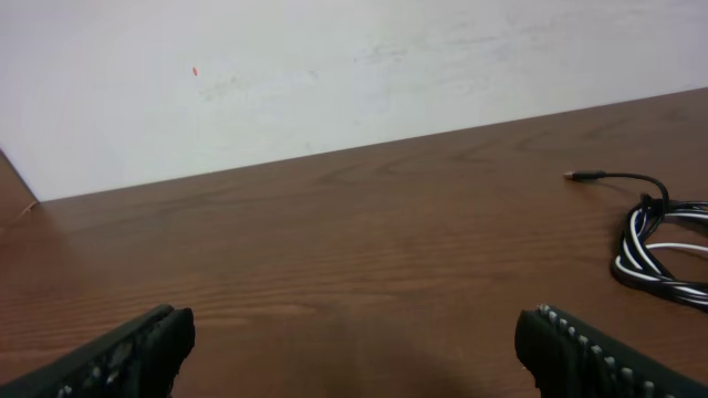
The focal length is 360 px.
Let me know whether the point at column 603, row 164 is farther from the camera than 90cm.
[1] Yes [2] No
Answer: 2
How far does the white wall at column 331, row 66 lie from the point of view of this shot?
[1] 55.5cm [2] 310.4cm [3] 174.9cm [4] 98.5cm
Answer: 1
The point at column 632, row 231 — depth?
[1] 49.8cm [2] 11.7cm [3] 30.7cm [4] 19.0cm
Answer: 3
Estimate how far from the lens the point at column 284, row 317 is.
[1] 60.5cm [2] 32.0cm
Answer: 2
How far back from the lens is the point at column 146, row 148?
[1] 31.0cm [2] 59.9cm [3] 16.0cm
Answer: 2
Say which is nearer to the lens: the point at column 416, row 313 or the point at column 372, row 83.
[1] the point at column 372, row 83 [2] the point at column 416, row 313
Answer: 2
